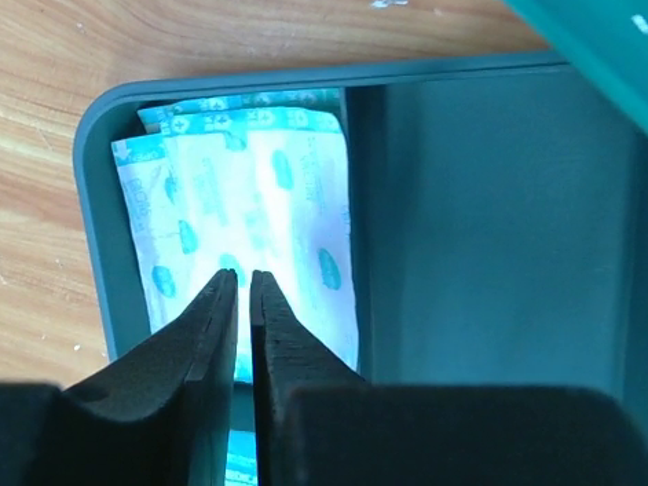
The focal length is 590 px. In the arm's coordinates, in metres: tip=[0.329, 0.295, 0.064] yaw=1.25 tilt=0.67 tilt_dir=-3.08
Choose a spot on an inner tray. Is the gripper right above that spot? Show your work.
Inner tray: pixel (526, 209)
Going straight down, the gripper lands at: (270, 255)
Offset right in the picture ~ 0.069 m
Offset up in the picture ~ 0.014 m
Picture right, in the arm's axes = (cos(yaw), sin(yaw)) = (cos(1.25), sin(1.25)) = (0.315, 0.949)
Picture up, in the arm's axes = (-sin(yaw), cos(yaw)) = (-0.949, 0.315)
Move = offset right * picture right + offset up * picture up = 0.069 * (0.315, 0.949) + 0.014 * (-0.949, 0.315) = (0.008, 0.070) m
Goal = tip + move = (0.329, 0.295) + (0.008, 0.070) = (0.337, 0.365) m
Distance to move = sqrt(0.008**2 + 0.070**2) = 0.070 m
Lined up (within 0.02 m)? 0.070 >= 0.02, so no
